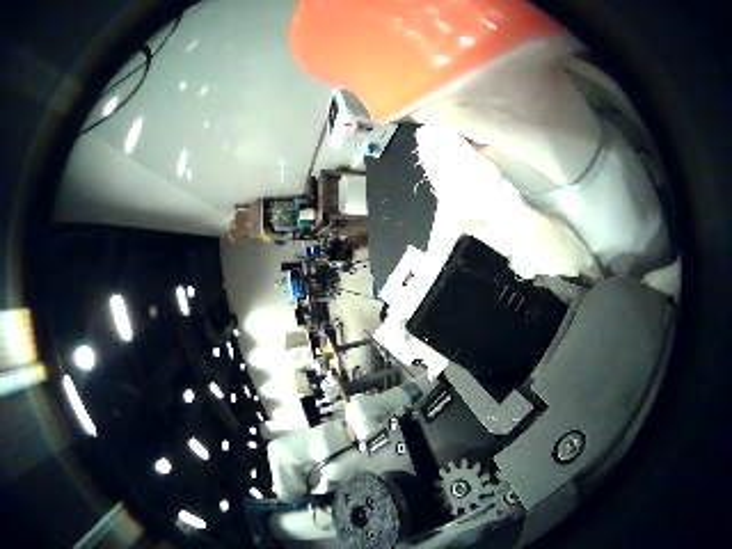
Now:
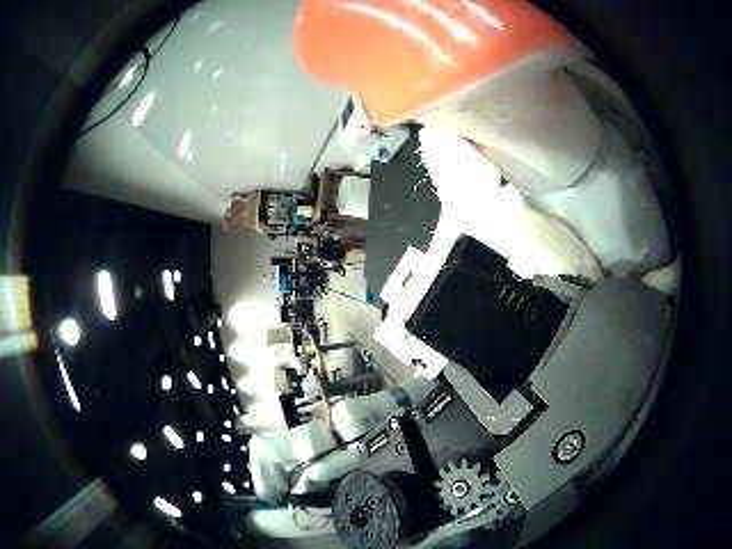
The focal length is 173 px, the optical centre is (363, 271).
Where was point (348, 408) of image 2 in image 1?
[361, 407]
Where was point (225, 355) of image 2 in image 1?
[245, 364]
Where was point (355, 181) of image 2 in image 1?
[353, 180]
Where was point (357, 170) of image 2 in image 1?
[354, 168]
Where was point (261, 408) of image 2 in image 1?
[285, 412]
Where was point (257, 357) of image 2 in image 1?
[277, 363]
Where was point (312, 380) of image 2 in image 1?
[331, 381]
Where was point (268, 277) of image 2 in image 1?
[281, 284]
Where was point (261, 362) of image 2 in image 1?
[282, 367]
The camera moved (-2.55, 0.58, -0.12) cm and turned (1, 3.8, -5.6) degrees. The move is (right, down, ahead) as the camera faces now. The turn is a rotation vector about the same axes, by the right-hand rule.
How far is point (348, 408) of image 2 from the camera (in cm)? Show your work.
Match in image 1: (361, 407)
Lens distortion: too large to triangulate
Estimated depth ≈ 35.0 cm
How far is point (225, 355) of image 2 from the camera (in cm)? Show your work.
Match in image 1: (245, 364)
Lens distortion: too large to triangulate
Estimated depth ≈ 507.1 cm
